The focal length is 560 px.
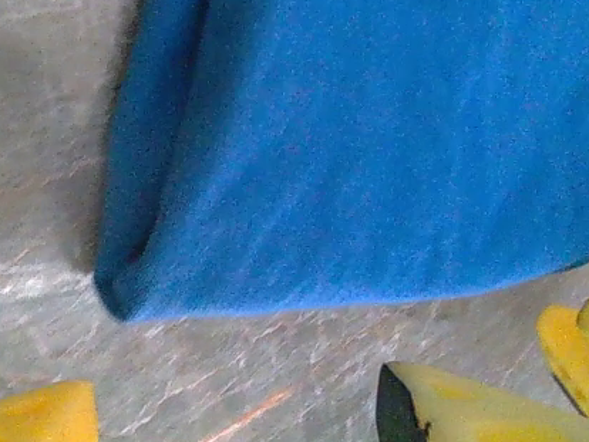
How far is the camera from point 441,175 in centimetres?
18.0

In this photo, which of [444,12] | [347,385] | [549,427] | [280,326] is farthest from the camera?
[347,385]

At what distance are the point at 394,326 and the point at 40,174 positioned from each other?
0.165 metres

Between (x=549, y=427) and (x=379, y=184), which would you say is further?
(x=379, y=184)

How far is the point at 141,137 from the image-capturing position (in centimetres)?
11.4

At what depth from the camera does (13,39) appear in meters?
0.094

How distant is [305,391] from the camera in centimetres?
20.9

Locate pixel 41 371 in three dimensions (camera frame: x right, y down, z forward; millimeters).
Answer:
(-59, 36, 127)

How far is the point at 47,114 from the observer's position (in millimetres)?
104

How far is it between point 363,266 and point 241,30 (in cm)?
8.1

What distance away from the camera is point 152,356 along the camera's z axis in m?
0.150

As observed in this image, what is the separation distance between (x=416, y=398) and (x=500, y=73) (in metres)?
0.137

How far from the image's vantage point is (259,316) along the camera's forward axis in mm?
174

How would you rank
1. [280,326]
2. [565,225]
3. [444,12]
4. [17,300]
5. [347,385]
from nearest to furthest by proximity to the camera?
[17,300]
[444,12]
[280,326]
[347,385]
[565,225]

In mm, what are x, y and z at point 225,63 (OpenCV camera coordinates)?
(-14, -33, 113)

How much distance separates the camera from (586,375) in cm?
28.5

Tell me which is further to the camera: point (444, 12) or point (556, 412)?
point (444, 12)

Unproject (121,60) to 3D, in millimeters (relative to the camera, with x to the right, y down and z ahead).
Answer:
(-35, -33, 110)

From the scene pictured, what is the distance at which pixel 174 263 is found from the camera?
0.394 feet

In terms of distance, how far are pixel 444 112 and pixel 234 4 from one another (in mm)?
84

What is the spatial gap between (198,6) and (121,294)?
63 millimetres

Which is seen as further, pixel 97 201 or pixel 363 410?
pixel 363 410

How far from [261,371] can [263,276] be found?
0.192ft
